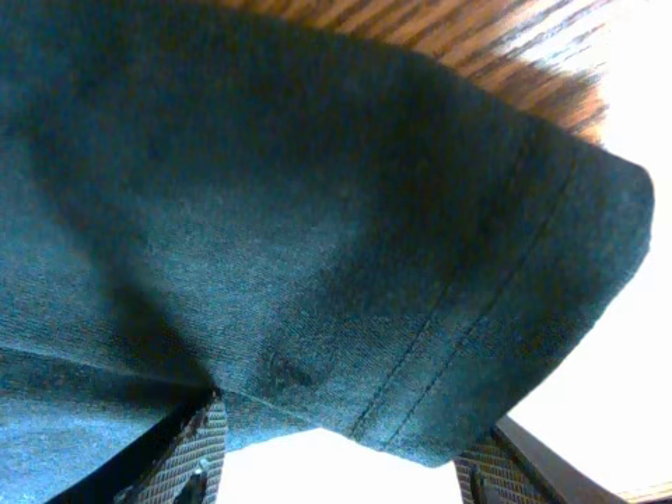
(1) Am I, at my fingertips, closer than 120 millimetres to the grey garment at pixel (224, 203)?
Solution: yes
